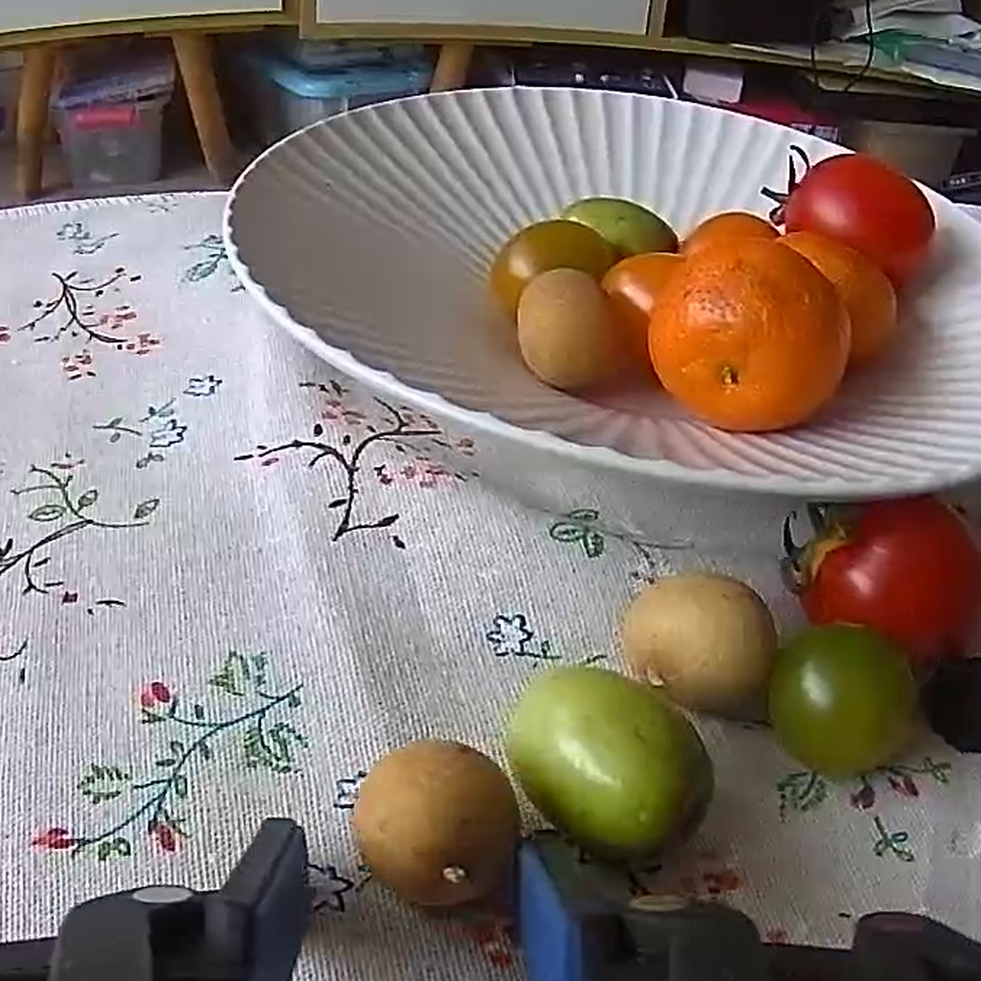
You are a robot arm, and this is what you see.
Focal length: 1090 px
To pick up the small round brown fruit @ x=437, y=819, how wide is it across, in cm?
2.3 cm
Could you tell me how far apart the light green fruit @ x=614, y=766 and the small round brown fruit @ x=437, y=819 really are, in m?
0.028 m
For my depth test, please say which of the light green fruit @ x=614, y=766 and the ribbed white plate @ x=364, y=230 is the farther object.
the ribbed white plate
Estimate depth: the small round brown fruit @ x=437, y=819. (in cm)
14.4 cm
